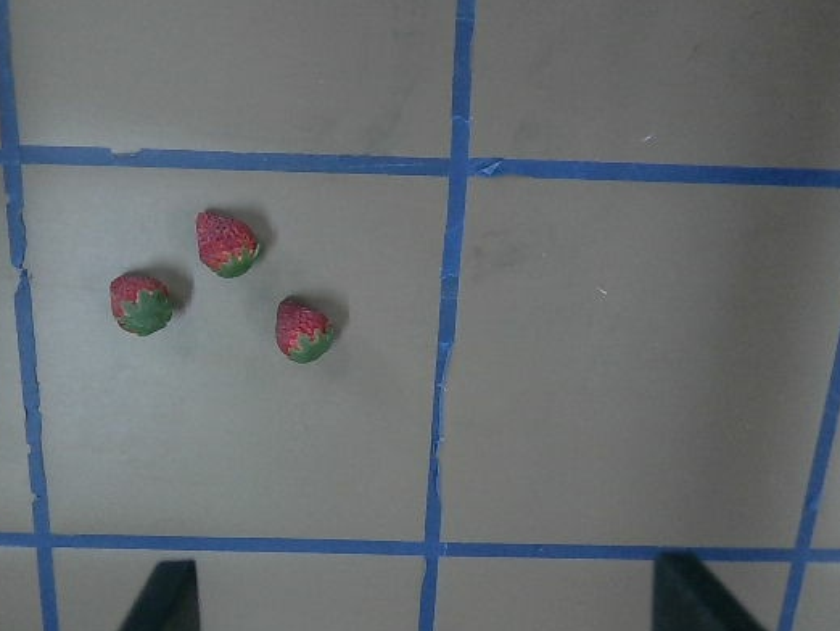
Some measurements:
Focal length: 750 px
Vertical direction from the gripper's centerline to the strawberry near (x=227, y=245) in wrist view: Up
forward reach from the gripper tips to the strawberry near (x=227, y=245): 0.24 metres
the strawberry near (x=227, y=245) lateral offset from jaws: Left by 0.09 metres
